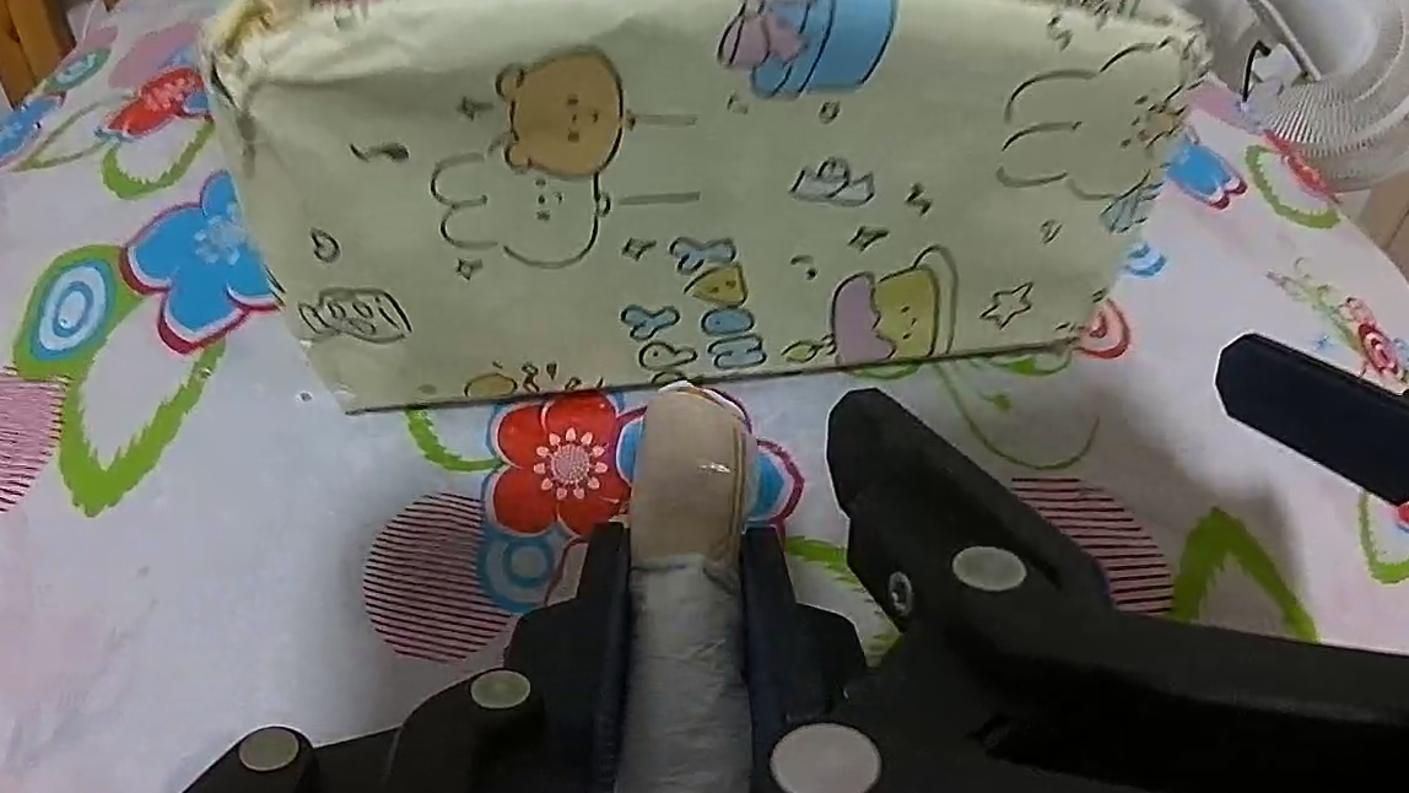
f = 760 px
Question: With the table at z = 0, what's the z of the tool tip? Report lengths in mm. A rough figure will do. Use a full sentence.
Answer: The tool tip's height over the table is 20 mm.

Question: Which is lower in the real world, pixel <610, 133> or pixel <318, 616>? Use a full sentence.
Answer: Of pixel <610, 133> and pixel <318, 616>, pixel <318, 616> is lower.

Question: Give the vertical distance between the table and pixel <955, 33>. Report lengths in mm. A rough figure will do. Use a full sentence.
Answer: Pixel <955, 33> is 94 mm above the table.

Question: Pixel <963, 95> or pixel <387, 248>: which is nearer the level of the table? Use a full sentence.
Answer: The one that's lower is pixel <387, 248>.

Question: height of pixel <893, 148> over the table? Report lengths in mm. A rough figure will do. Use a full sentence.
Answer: Pixel <893, 148> is 70 mm above the table.

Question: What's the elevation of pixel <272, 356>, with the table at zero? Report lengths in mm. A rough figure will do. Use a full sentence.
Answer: Relative to the table, the height of pixel <272, 356> is 0 mm.

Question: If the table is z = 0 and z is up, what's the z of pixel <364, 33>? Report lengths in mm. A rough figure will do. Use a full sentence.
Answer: Measured up from the table, pixel <364, 33> is at 98 mm.

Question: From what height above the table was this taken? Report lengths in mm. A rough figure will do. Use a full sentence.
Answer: The lens's height over the table is 142 mm.

